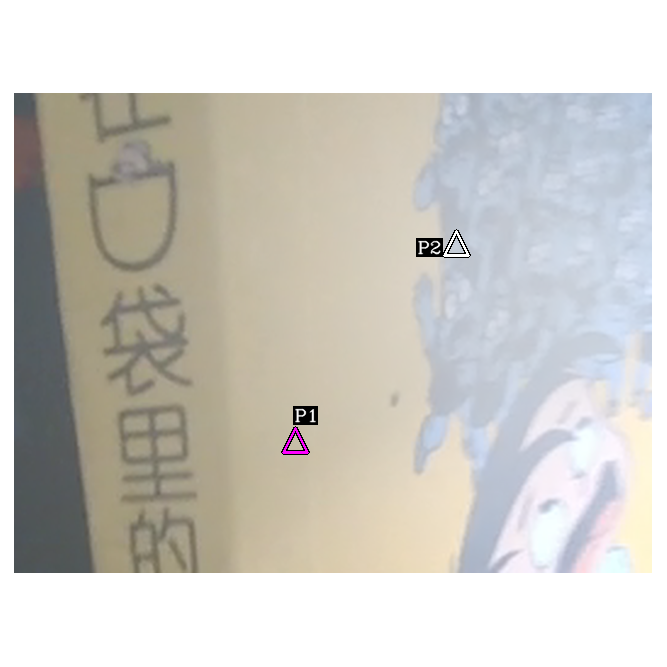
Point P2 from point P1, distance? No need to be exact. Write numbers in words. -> Two centimetres
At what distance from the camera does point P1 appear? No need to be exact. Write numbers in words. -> Seven centimetres
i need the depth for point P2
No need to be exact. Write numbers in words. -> Eight centimetres
